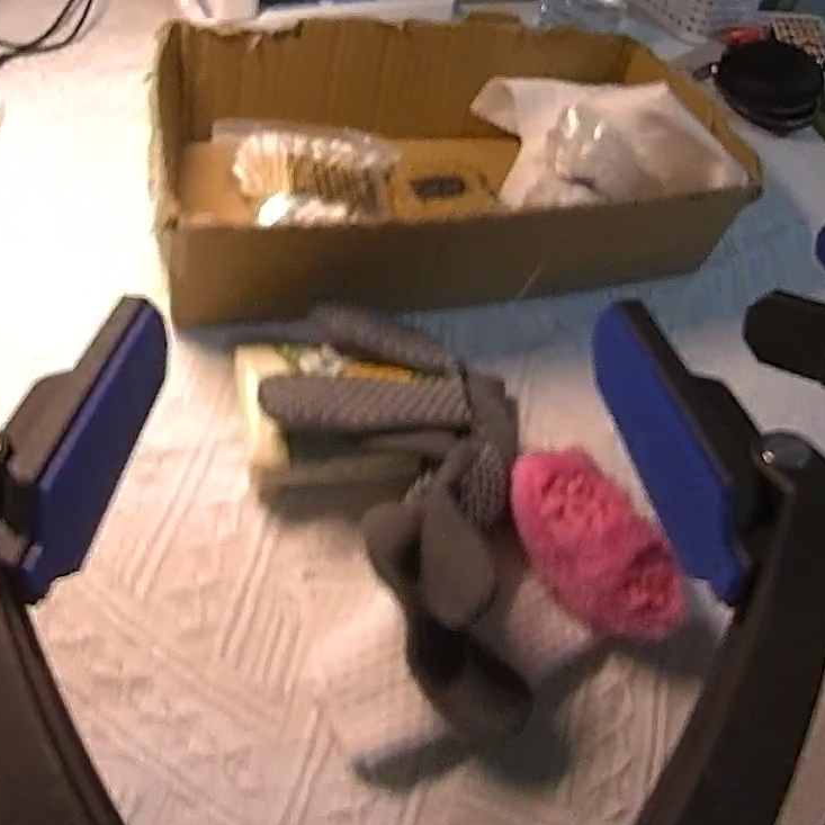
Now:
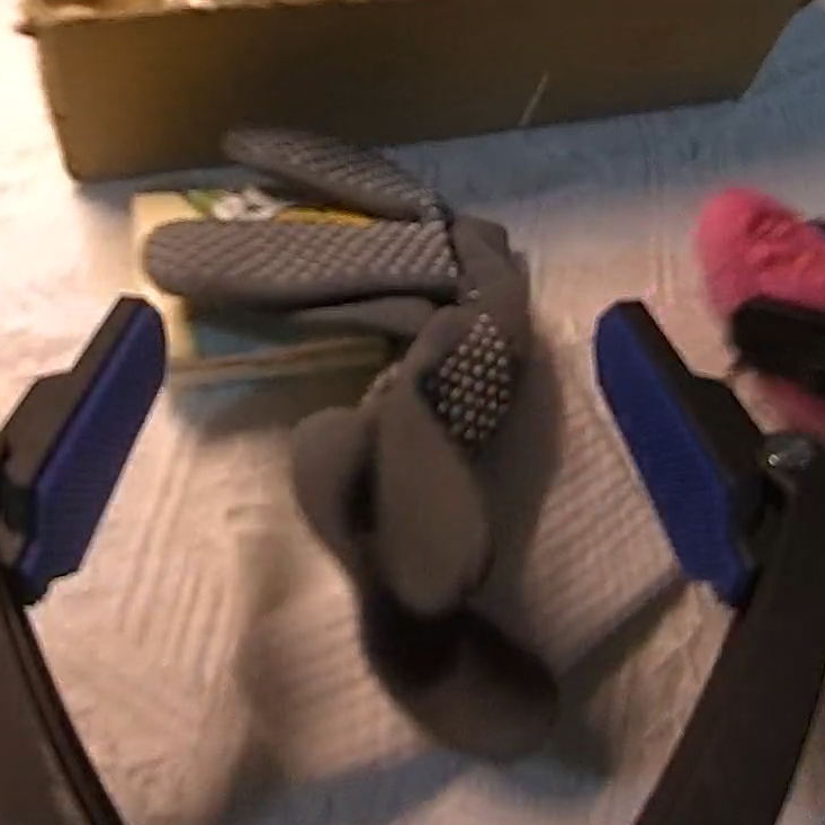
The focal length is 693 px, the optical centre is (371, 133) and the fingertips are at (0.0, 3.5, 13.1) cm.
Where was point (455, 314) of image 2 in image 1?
[469, 443]
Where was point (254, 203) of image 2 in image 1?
[328, 358]
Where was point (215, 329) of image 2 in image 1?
[303, 449]
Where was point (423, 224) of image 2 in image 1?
[448, 379]
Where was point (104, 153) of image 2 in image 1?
[206, 306]
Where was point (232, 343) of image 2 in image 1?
[314, 459]
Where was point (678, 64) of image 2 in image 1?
[645, 249]
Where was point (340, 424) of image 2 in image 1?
[394, 513]
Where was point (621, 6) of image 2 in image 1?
[601, 216]
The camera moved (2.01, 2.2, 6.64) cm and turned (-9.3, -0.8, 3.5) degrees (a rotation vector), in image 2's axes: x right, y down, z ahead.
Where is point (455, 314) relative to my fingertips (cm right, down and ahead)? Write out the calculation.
Match in image 1: (469, 443)
Lens distortion: too large to triangulate
Depth: about 13.6 cm
Right of the camera = (x - centre x) * depth / focal length = (455 - 371) * 13.6 / 693 = 1.6 cm
Down from the camera = (y - centre y) * depth / focal length = (314 - 133) * 13.6 / 693 = 3.6 cm
From the fingertips = (right, down, depth) - fingertips = (1.6, 3.6, 13.6) - (0.0, 3.5, 13.1) = (1.6, 0.1, 0.5) cm
Between the fingers? yes
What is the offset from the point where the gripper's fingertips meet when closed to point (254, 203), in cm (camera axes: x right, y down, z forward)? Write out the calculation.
Match in image 1: (328, 358)
Lens distortion: small
With the camera's turn undone = (328, 358) rotated by (9.3, 0.8, -3.5) degrees = (349, 241)
Disparity in x = 349 - 254 = 95 px
Pixels from centre = 349 - 371 = -22 px
Depth = (focal length * move right - pixels from centre * move ahead) / disparity = (693 * 2.01 - (-22) * 6.64) / 95 = (1392.93 - (-146.08)) / 95 = 1539.01 / 95 = 16.2 cm
Right of the camera = (x - centre x) * depth / focal length = (254 - 371) * 16.2 / 693 = -2.7 cm
Down from the camera = (y - centre y) * depth / focal length = (203 - 133) * 16.2 / 693 = 1.6 cm
From the fingertips = (right, down, depth) - fingertips = (-2.7, 1.6, 16.2) - (0.0, 3.5, 13.1) = (-2.7, -1.9, 3.1) cm
Between the fingers? no
